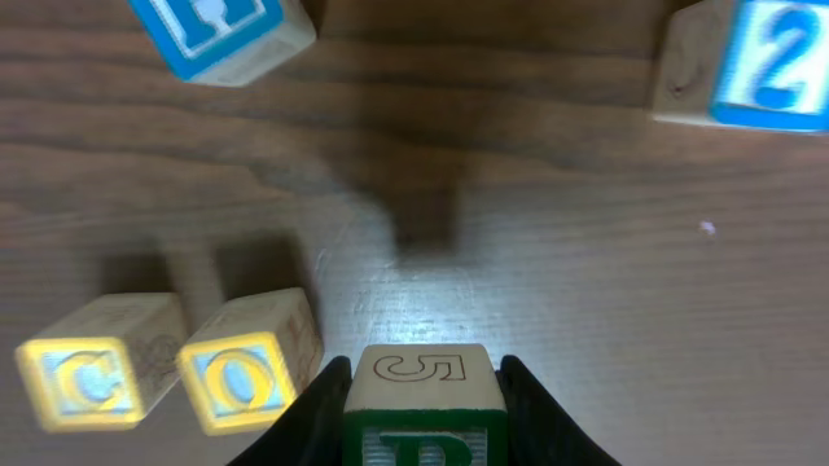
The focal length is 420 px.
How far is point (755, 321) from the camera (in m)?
0.145
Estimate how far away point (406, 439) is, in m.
0.069
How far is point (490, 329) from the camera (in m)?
0.148
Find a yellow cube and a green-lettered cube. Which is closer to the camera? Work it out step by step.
Yellow cube: at (251, 356), depth ≈ 11.8 cm
Green-lettered cube: at (424, 403), depth ≈ 7.0 cm
Comparison: 7.0 < 11.8
Answer: green-lettered cube
